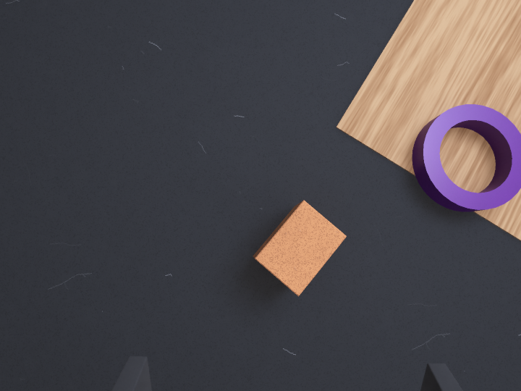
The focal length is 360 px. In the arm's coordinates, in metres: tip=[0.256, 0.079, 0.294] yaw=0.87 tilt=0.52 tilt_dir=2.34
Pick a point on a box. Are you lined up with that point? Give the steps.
Box: pixel (299, 247)
Where the gripper would land: (258, 293)
Offset right in the image ≈ 0.032 m
Offset up in the image ≈ 0.048 m
Image right, in the arm's axes = (cos(yaw), sin(yaw)) = (cos(0.87), sin(0.87)) = (0.645, 0.764)
Image up, in the arm's axes = (-sin(yaw), cos(yaw)) = (-0.764, 0.645)
Move = offset right × image right + offset up × image up = 0.032 × (0.645, 0.764) + 0.048 × (-0.764, 0.645) = (-0.016, 0.055) m
Target = tip + move = (0.256, 0.079) + (-0.016, 0.055) = (0.240, 0.134) m
Distance to move = √((-0.016)² + 0.055²) = 0.057 m
Lined up (within 0.02 m)? 0.057 ≥ 0.02, so no
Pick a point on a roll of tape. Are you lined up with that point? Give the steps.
Roll of tape: pixel (500, 145)
Where the gripper would land: (258, 293)
Offset right in the image ≈ 0.253 m
Offset up in the image ≈ 0.157 m
Image right, in the arm's axes = (cos(yaw), sin(yaw)) = (cos(0.87), sin(0.87)) = (0.645, 0.764)
Image up, in the arm's axes = (-sin(yaw), cos(yaw)) = (-0.764, 0.645)
Move = offset right × image right + offset up × image up = 0.253 × (0.645, 0.764) + 0.157 × (-0.764, 0.645) = (0.043, 0.295) m
Target = tip + move = (0.256, 0.079) + (0.043, 0.295) = (0.299, 0.374) m
Distance to move = √(0.043² + 0.295²) = 0.298 m
Lined up (within 0.02 m)? 0.298 ≥ 0.02, so no
